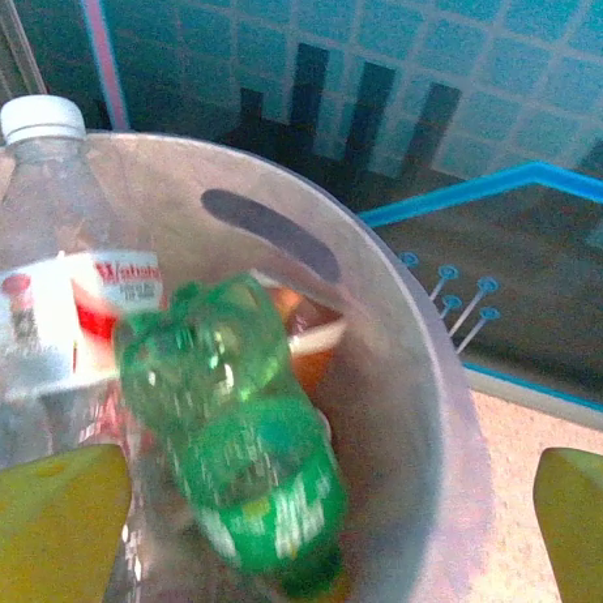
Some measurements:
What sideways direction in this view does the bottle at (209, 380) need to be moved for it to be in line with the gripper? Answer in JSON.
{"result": "right"}
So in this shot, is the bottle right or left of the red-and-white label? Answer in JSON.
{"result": "right"}
